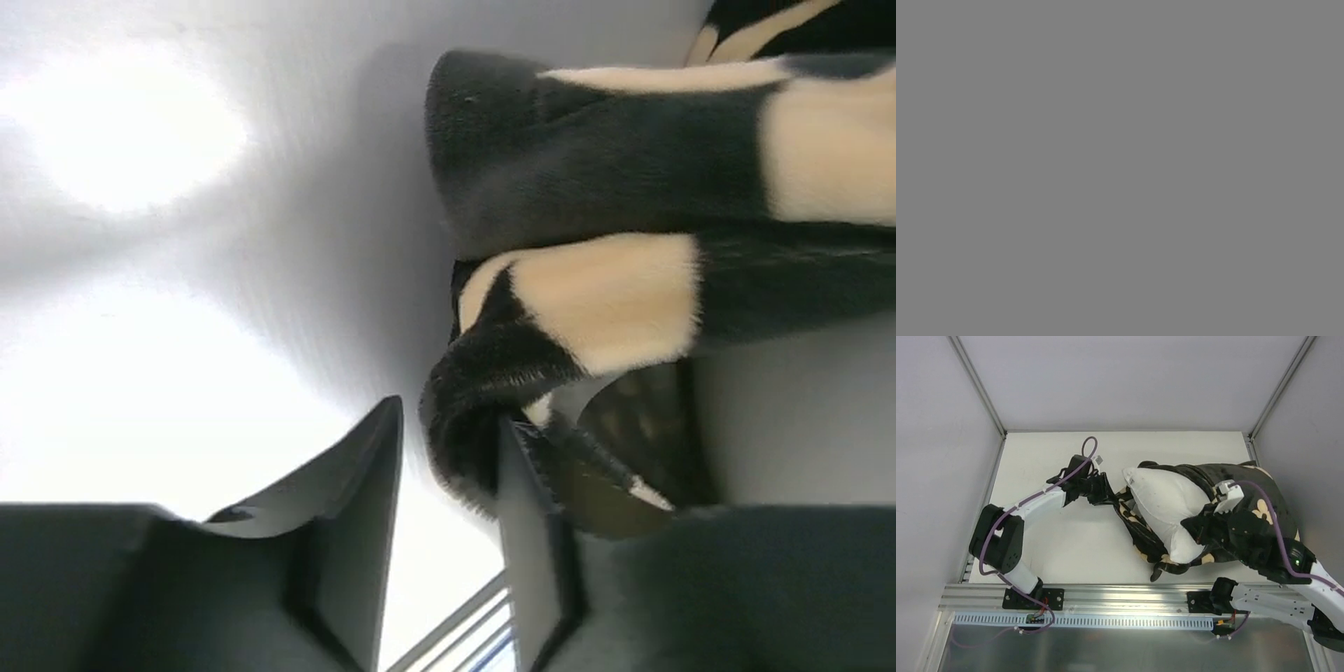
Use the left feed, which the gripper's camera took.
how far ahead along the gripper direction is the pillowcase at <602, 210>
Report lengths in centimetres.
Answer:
Approx. 2.7 centimetres.
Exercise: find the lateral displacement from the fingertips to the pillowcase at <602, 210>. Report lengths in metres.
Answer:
Right by 0.038 metres.
